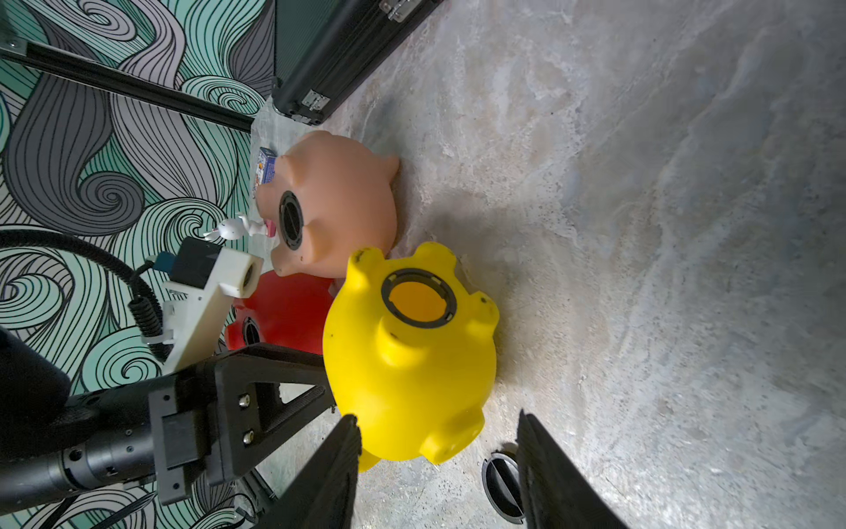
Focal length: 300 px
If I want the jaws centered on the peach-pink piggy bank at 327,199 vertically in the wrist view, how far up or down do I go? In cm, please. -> up 2.8
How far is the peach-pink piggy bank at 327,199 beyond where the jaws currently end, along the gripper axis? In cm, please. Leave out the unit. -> 15.1
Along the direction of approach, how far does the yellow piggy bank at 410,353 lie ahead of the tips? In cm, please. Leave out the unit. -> 4.4
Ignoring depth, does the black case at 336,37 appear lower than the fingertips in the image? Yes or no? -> No.
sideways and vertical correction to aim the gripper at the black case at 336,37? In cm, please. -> left 9.3 and up 14.0
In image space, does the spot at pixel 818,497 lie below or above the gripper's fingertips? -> Below.
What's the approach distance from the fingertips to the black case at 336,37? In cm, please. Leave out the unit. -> 28.0
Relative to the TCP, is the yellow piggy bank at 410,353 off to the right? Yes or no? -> No.
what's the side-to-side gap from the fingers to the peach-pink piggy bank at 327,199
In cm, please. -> left 7.7
